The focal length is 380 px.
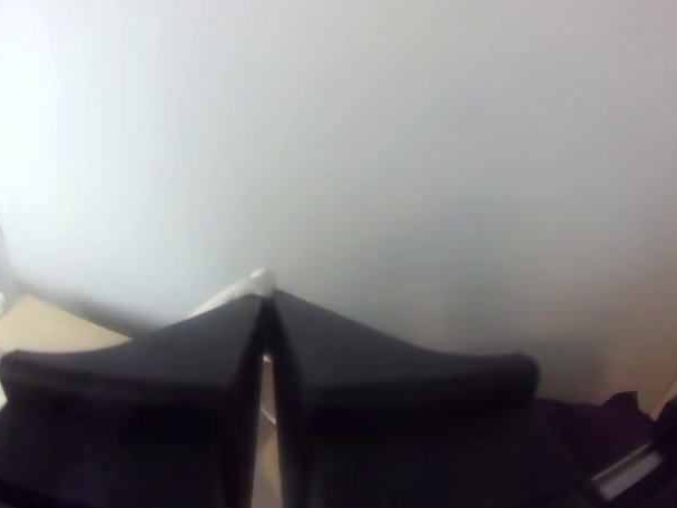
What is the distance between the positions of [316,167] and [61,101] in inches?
20.40

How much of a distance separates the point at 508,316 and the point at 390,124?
342mm

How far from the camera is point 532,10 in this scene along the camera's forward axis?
32.4cm

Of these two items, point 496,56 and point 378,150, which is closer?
point 496,56

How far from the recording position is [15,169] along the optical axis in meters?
0.69

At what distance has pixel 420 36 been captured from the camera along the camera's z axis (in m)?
0.37

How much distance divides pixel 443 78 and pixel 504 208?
0.18 meters

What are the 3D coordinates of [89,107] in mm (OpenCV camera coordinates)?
(-432, -250, 531)

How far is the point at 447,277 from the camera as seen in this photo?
1.763 ft

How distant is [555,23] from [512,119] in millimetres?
130

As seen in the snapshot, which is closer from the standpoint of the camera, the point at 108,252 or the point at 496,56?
the point at 496,56

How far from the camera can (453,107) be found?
411mm

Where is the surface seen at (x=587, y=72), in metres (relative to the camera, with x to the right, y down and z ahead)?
(0.307, -0.193, 0.345)

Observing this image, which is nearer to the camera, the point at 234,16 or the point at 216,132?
the point at 234,16

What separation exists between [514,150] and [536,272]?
0.599ft

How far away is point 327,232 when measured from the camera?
543 millimetres

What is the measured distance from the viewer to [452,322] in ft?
1.89

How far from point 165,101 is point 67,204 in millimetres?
402

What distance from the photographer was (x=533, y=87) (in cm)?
37.3

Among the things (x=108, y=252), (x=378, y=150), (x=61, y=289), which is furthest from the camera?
(x=61, y=289)

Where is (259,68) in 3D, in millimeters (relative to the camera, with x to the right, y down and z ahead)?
(-94, -234, 436)

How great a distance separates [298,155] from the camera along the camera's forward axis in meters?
0.49

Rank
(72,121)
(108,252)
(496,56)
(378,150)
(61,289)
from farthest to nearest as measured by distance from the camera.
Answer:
(61,289) > (108,252) > (72,121) > (378,150) > (496,56)
